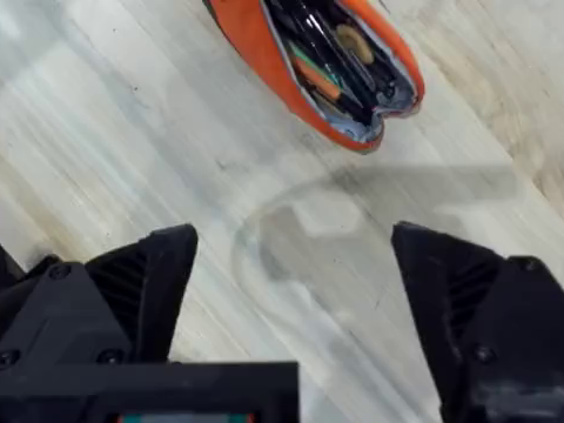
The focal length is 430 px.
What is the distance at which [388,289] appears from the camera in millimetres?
416

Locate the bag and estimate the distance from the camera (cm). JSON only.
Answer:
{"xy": [262, 46], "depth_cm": 32.3}

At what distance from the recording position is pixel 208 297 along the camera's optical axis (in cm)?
44.2

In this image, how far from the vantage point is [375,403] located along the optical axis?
1.423 ft

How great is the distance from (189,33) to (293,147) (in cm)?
14.6

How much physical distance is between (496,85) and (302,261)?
0.789 feet

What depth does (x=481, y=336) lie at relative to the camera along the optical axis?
0.361 feet

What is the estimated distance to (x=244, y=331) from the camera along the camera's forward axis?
442 millimetres

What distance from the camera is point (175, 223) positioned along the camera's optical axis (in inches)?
17.14

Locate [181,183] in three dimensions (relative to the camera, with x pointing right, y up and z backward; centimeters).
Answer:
(-10.0, 2.8, -42.9)

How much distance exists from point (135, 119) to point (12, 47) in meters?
0.14

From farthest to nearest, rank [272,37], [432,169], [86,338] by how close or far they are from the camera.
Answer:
1. [432,169]
2. [272,37]
3. [86,338]

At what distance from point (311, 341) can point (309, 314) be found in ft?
0.09

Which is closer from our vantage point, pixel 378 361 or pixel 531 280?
pixel 531 280

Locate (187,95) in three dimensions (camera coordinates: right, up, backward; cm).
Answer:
(-9.1, 11.2, -41.6)

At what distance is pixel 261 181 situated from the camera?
418 millimetres

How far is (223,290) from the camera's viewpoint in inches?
17.27

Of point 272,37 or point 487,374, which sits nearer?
point 487,374
